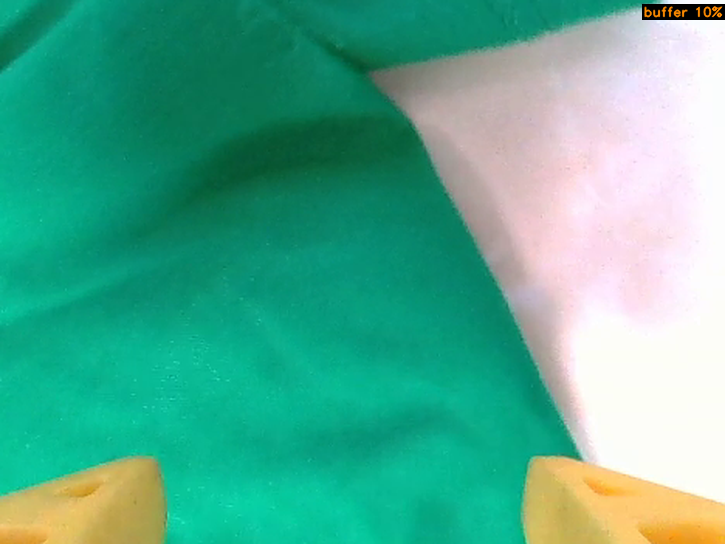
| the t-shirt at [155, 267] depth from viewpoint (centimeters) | 13 |
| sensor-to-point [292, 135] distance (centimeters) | 12 |
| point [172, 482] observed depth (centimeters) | 14 |
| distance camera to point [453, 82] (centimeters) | 12 |
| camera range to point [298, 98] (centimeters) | 12 |
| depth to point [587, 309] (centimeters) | 12 |
